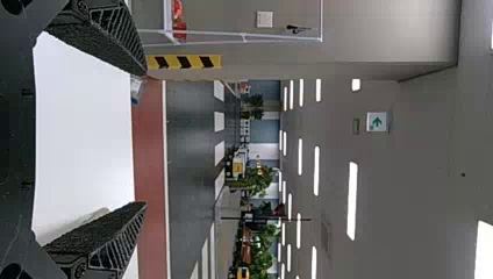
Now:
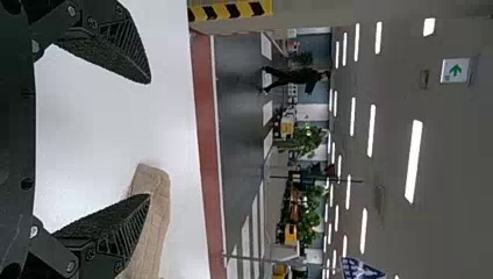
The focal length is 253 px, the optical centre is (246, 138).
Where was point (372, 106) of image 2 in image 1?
[316, 147]
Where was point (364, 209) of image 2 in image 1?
[313, 248]
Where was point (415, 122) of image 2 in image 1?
[351, 163]
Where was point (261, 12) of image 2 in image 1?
[210, 65]
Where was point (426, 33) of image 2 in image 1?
[354, 88]
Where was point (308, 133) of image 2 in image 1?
[259, 172]
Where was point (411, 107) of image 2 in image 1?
[347, 150]
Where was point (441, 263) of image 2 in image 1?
out of view
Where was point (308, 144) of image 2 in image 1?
[259, 184]
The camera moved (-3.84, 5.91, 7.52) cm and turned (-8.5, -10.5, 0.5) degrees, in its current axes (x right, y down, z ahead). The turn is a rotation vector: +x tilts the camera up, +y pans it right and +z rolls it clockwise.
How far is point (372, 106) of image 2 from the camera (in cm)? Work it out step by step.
In image 1: (316, 147)
Lens distortion: small
Corrected for the turn = (316, 147) rotated by (8.5, 10.5, -0.5) degrees = (370, 108)
Parallax in x = 370 - 372 = -2 px, too small to triangulate
Depth: about 593.3 cm
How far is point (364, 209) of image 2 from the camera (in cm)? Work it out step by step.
In image 1: (313, 248)
Lens distortion: small
Corrected for the turn = (313, 248) rotated by (8.5, 10.5, -0.5) degrees = (362, 211)
Parallax in x = 362 - 364 = -2 px, too small to triangulate
Depth: about 657.3 cm
